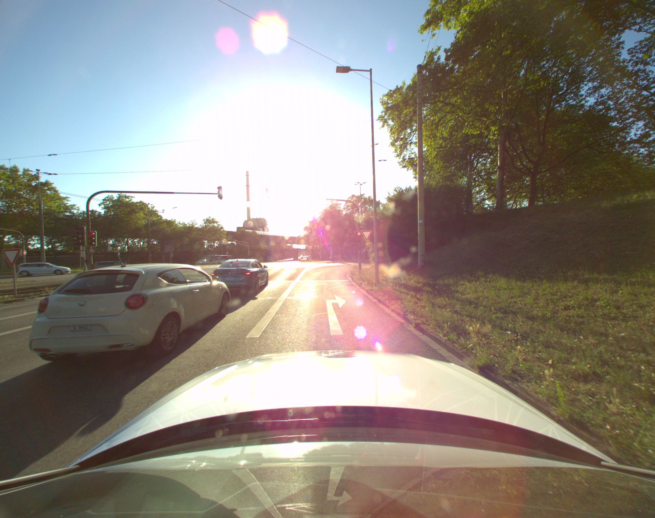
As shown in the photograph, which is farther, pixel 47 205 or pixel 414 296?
pixel 47 205

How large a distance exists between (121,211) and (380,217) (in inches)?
2769

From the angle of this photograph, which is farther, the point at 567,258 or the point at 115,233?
the point at 115,233

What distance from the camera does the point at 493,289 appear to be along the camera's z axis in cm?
694

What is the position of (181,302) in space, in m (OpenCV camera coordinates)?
(-2.68, 0.79, 4.35)

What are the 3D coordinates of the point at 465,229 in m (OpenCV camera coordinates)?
(9.71, -1.99, 17.83)

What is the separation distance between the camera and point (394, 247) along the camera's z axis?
19.5 meters

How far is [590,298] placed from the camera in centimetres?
489

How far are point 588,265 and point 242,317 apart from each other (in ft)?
29.8

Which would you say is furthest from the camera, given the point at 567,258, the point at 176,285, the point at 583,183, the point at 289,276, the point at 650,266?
the point at 583,183

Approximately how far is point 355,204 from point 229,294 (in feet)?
43.4

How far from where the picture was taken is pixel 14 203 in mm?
36669

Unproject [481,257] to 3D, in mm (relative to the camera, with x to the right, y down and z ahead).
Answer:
(6612, 13, 10840)

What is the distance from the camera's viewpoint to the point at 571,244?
27.7ft

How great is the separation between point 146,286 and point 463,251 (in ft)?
44.1

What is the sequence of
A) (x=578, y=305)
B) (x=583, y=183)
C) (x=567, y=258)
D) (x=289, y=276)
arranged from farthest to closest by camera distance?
1. (x=583, y=183)
2. (x=289, y=276)
3. (x=567, y=258)
4. (x=578, y=305)

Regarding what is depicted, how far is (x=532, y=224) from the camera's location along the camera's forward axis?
12.3m

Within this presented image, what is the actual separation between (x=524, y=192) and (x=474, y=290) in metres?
38.2

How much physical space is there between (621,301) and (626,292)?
541 mm

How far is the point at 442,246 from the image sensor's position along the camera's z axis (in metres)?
16.4

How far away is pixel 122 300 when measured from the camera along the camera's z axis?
11.5ft

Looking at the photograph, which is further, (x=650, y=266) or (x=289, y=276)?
(x=289, y=276)

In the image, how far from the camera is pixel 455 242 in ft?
52.1
